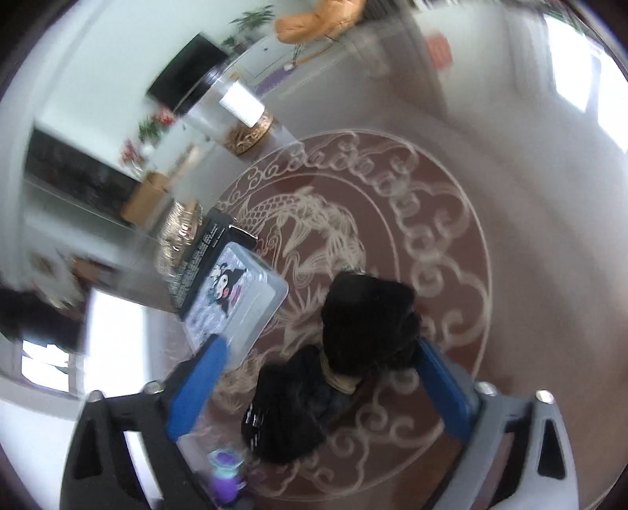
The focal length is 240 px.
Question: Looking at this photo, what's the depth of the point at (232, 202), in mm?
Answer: 270 millimetres

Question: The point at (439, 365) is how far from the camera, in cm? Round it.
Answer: 8 centimetres

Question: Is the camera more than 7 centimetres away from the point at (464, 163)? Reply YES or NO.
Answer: YES

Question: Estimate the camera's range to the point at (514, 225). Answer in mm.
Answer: 105 millimetres

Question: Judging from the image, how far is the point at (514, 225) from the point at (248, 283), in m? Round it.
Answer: 0.17 metres

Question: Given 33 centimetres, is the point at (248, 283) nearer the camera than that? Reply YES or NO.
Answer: YES

